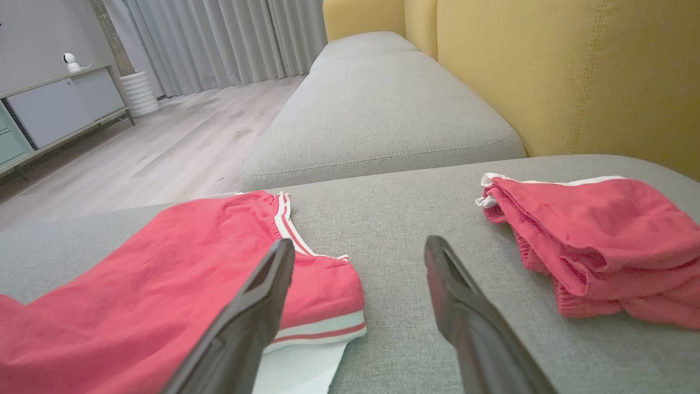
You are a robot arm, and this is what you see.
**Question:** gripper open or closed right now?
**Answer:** open, fingers apart

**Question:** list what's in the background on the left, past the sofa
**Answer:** low cabinet, small white device on top, white ribbed pot, grey curtains, wood-look floor

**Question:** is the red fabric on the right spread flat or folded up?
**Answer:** It's loosely folded into a layered pile.

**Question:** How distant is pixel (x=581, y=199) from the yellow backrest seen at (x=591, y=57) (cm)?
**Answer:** The direct distance between the yellow backrest seen at (x=591, y=57) and pixel (x=581, y=199) works out to 32.3 cm.

